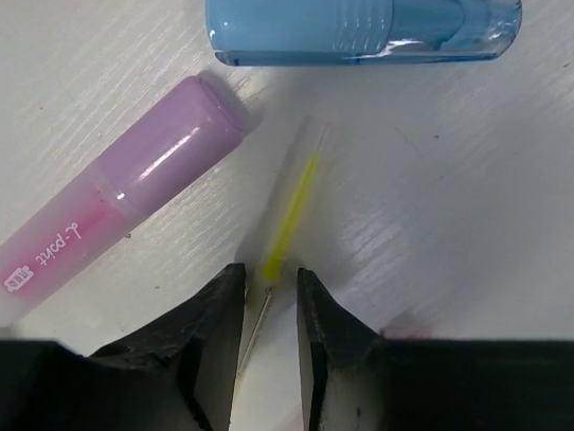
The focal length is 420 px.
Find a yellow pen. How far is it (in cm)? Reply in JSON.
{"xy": [314, 131], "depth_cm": 13.2}
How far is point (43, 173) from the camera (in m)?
0.139
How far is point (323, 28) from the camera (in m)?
0.109
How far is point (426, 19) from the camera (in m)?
0.109
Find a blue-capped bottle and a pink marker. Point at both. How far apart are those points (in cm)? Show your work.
Blue-capped bottle: at (269, 19), depth ≈ 10.8 cm
Pink marker: at (182, 137), depth ≈ 11.7 cm
Gap in the image plane ≈ 3.8 cm
Depth gap = 11.7 - 10.8 = 0.9 cm
Straight-line distance = √(gap in the image plane² + depth gap²) = √(3.8² + 0.9²) = 3.9 cm
